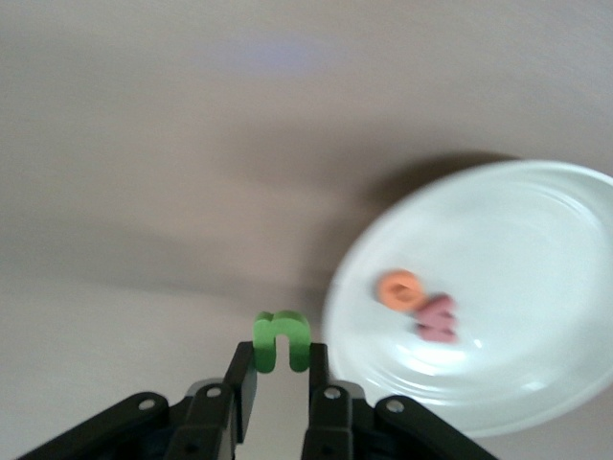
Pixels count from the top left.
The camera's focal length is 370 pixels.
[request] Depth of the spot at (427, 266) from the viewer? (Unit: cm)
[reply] 22.3cm.
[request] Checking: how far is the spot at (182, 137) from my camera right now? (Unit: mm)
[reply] 194mm.
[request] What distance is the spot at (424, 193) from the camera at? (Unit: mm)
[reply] 185mm.
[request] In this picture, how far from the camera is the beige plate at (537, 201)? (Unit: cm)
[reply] 20.6cm.
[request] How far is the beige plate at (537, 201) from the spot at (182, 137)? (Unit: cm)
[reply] 19.7cm.
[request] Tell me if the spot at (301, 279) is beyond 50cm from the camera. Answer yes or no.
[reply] No.
